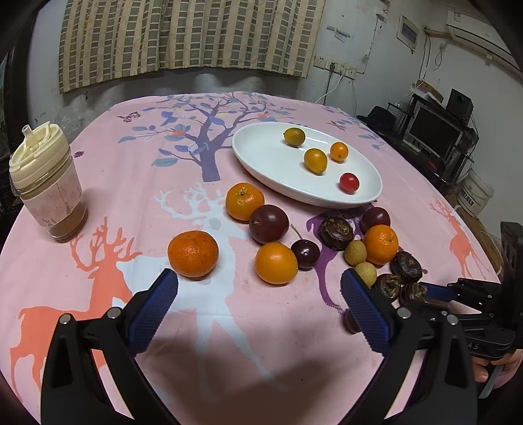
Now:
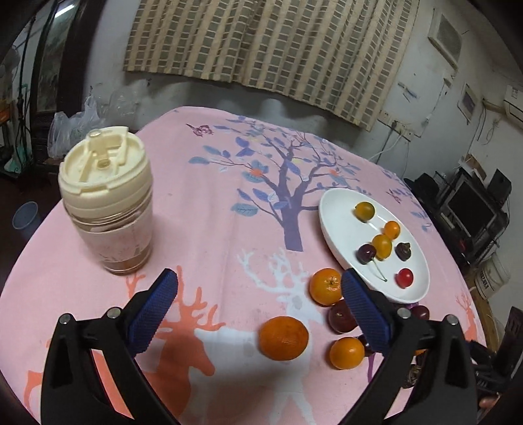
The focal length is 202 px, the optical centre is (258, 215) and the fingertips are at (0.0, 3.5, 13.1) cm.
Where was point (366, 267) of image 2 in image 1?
[300, 182]
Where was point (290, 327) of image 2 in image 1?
[190, 236]
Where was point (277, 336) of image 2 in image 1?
[178, 247]
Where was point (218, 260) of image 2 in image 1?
[138, 204]
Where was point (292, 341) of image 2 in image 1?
[191, 248]
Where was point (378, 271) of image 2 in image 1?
[316, 185]
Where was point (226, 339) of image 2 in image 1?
[142, 266]
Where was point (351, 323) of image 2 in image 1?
[273, 229]
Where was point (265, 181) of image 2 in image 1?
[187, 137]
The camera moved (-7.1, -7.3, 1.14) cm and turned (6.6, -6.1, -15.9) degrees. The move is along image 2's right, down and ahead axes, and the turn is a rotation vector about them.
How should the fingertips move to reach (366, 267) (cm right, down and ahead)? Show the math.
In image 1: (300, 182)
Lens distortion: too large to triangulate
Estimated depth: about 26.4 cm
Right of the camera: about 16.3 cm
Down from the camera: about 7.9 cm
Offset = (right, down, depth) - fingertips = (16.3, 7.9, 26.4) - (0.0, 3.5, 13.1) = (16.3, 4.4, 13.3) cm
If I closed now, would that point be between the fingertips? no
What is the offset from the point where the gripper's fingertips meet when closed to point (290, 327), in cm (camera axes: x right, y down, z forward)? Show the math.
In image 1: (190, 236)
Lens distortion: too large to triangulate
Estimated depth: about 15.0 cm
Right of the camera: about 2.7 cm
Down from the camera: about 9.5 cm
Offset = (right, down, depth) - fingertips = (2.7, 9.5, 15.0) - (0.0, 3.5, 13.1) = (2.7, 6.0, 1.9) cm
If I closed now, would that point be between the fingertips? no
